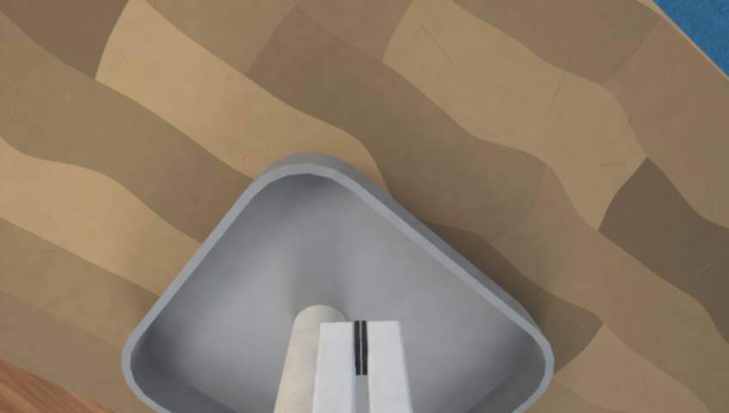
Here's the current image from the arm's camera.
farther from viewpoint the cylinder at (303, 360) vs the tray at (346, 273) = tray
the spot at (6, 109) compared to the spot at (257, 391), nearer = spot at (6, 109)
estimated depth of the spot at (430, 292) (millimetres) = 223
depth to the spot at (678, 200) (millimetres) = 211
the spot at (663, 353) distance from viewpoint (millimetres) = 244
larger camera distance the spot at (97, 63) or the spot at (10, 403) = spot at (10, 403)
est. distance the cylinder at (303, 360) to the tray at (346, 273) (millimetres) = 51
